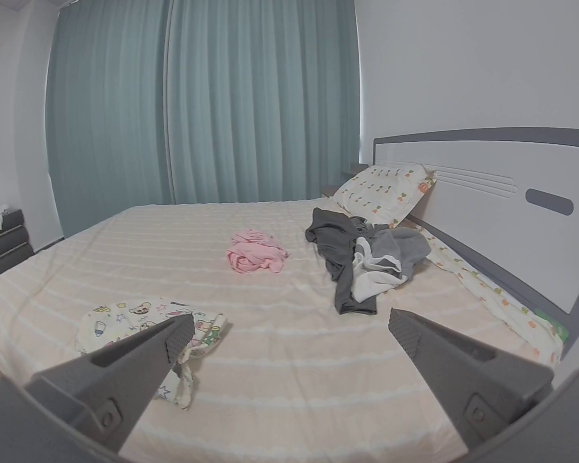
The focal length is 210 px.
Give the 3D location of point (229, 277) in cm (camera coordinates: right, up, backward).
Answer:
(-17.6, -14.0, -60.5)

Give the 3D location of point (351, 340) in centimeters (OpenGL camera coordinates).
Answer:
(12.2, -21.7, -38.4)

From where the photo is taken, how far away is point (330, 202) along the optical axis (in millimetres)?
1370

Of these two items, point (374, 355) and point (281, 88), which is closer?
point (374, 355)

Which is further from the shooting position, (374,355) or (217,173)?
(217,173)

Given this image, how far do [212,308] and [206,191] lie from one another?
1454mm

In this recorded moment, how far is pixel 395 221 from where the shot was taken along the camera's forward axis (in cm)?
85.2

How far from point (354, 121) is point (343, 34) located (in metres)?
0.826

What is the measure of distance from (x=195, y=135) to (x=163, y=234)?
3.378 feet

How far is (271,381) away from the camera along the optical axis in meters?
0.309

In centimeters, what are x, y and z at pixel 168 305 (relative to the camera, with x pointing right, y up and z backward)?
(-27.7, -17.5, -42.9)

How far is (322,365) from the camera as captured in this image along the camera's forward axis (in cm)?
33.6

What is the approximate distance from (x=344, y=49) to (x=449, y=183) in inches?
60.99

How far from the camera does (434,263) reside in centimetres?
61.4

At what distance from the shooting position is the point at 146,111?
1391 mm

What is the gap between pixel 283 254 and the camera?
2.320 feet

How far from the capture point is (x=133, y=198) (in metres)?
1.662

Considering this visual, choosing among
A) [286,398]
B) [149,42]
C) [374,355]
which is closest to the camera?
[286,398]

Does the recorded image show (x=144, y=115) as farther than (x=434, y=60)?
Yes

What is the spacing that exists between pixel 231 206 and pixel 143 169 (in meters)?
0.988

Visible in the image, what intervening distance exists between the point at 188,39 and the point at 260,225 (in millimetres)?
1735

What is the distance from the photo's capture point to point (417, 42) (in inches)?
27.74

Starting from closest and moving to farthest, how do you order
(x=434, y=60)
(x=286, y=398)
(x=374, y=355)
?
(x=286, y=398) < (x=374, y=355) < (x=434, y=60)
